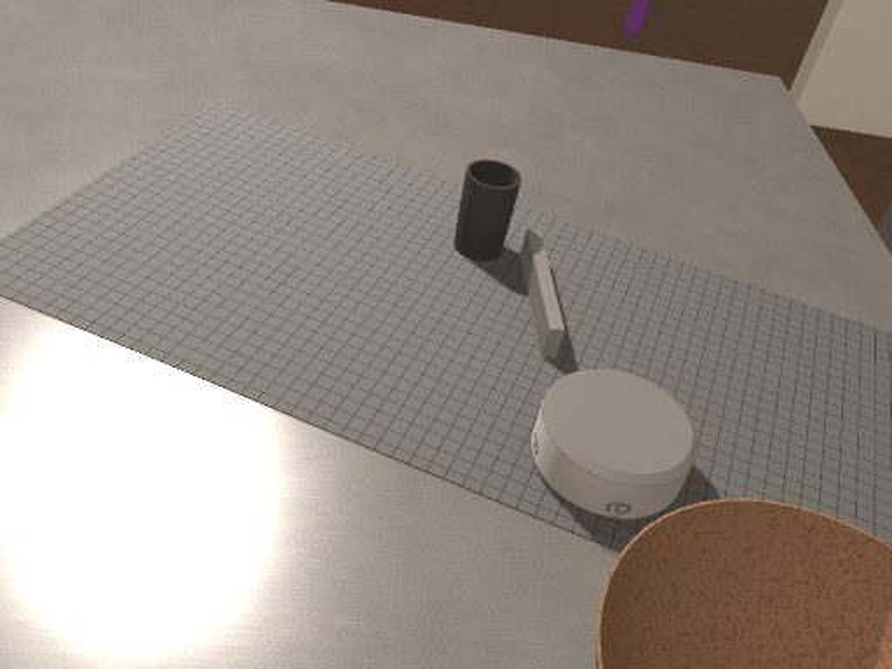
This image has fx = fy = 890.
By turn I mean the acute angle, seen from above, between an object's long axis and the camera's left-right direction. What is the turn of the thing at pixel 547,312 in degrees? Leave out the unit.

86

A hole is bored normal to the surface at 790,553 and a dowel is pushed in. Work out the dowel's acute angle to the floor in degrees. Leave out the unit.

21

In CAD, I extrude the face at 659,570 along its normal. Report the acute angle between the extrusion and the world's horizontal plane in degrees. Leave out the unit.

23

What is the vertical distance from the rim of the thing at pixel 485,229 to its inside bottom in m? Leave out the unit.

0.056

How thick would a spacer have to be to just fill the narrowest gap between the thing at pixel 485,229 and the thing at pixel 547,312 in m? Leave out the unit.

0.013

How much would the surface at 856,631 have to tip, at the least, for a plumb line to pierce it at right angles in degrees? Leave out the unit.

63

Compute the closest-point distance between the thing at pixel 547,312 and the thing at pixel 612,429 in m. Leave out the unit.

0.044

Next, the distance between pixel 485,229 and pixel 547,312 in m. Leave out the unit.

0.087

